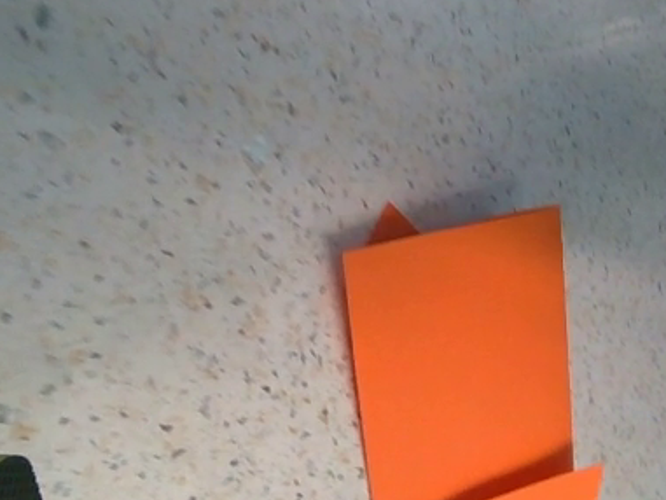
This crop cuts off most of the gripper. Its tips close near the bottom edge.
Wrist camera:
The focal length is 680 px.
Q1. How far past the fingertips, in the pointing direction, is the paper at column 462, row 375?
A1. about 12.0 centimeters

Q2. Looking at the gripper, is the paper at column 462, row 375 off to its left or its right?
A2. right

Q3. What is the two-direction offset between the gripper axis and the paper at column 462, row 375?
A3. 3.4 centimeters right, 7.4 centimeters down

